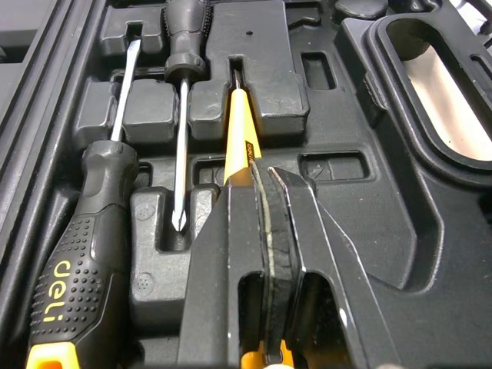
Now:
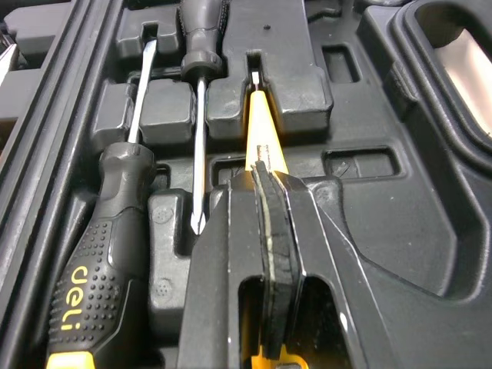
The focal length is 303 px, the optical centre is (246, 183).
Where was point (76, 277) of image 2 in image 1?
[59, 271]
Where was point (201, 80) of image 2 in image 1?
[185, 82]
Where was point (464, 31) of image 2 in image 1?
[430, 46]
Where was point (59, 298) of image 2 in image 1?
[41, 292]
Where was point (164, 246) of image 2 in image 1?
[146, 242]
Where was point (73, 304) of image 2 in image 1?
[55, 297]
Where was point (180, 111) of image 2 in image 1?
[163, 112]
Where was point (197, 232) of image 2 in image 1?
[178, 229]
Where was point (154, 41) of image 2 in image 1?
[139, 41]
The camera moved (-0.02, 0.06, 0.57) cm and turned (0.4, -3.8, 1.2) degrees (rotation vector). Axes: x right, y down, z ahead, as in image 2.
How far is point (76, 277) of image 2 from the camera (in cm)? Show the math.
In image 1: (59, 271)
Lens distortion: small
Corrected for the turn = (59, 271) rotated by (-0.4, 3.8, -1.2) degrees = (87, 274)
Disparity in x = 87 - 76 = 11 px
Pixels from centre = 87 - 246 = -159 px
Depth = (focal length * move right - pixels from centre * move ahead) / disparity = (303 * (-0.02) - (-159) * 0.57) / 11 = (-6.06 - (-90.63)) / 11 = 84.57 / 11 = 7.7 cm
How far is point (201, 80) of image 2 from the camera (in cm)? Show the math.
In image 1: (185, 82)
Lens distortion: small
Corrected for the turn = (185, 82) rotated by (-0.4, 3.8, -1.2) degrees = (204, 87)
Disparity in y = 87 - 80 = 7 px, too small to triangulate
Estimated depth ~ 12.9 cm
